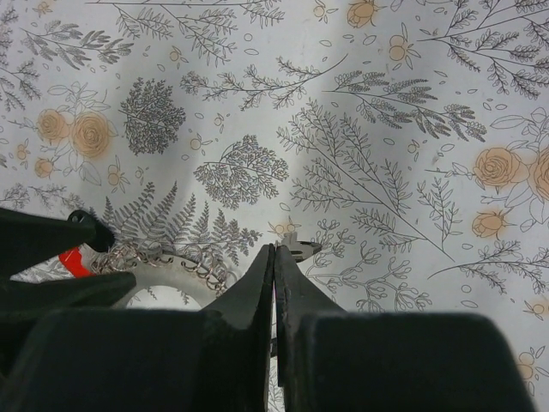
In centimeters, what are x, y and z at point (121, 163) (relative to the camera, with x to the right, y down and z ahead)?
(-13.3, -3.9, 28.4)

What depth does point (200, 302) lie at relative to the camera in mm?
276

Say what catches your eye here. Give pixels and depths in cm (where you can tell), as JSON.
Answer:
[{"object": "ring", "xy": [172, 273]}, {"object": "small key", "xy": [299, 247], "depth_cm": 25.6}]

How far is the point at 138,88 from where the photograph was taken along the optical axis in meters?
0.275

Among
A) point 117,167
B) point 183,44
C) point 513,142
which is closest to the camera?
point 513,142

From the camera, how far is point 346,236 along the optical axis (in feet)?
0.824

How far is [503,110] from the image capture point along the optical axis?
0.732 feet

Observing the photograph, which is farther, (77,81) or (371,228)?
(77,81)

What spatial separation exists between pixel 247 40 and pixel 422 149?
0.153 metres

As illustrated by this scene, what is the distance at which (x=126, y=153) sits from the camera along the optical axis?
282 millimetres

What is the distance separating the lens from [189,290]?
278 millimetres

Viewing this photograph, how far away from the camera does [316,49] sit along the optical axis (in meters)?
0.244

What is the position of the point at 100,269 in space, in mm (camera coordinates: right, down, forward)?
(-155, 52, 293)

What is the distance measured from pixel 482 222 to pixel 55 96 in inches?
14.16

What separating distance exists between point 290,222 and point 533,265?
171 millimetres

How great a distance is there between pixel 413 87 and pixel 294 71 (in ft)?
0.281

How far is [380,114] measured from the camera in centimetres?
23.9

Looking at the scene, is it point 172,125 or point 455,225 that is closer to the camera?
point 455,225
